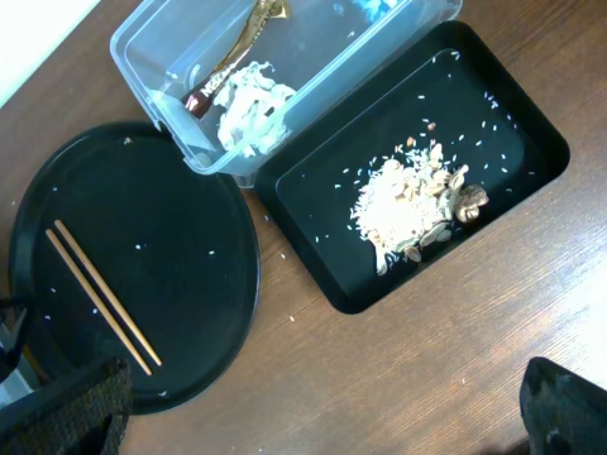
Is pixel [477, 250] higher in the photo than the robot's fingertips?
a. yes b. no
a
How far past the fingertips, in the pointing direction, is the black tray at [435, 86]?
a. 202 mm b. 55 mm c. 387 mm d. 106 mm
c
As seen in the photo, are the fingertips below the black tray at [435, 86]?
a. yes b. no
a
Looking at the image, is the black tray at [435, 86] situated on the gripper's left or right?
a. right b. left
a
